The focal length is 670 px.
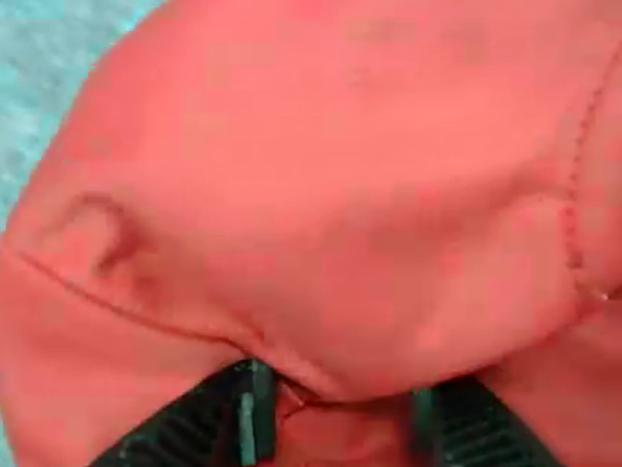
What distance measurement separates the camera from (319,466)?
0.132 meters

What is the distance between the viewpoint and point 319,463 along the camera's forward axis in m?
0.132

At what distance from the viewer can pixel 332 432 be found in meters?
0.132

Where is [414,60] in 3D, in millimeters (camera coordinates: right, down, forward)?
(17, -28, 109)

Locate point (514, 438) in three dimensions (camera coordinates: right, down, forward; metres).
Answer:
(0.031, 0.031, 0.100)

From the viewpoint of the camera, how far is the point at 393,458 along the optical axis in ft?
0.430

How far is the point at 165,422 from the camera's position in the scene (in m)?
0.104

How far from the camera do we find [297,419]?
0.428 ft

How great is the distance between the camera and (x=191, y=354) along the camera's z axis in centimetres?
12.5

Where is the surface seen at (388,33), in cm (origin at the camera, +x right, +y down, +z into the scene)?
(1.2, -3.2, 10.9)

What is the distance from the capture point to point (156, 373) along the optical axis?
126mm

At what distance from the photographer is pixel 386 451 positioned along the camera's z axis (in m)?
0.131
